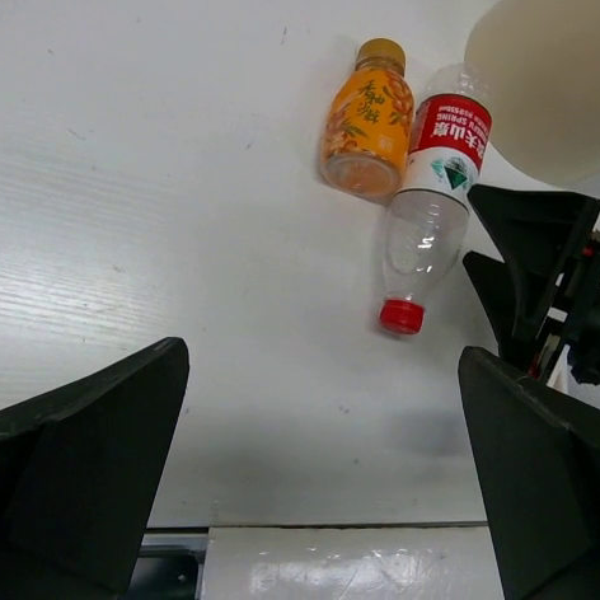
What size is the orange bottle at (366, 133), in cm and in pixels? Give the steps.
Physical size ≈ 12.3 cm
Endpoints: (357, 194), (382, 38)
Size in pixels = sqrt((382 - 357)^2 + (194 - 38)^2) = 158 px
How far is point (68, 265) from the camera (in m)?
0.313
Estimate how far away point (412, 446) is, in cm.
39.8
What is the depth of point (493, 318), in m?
0.380
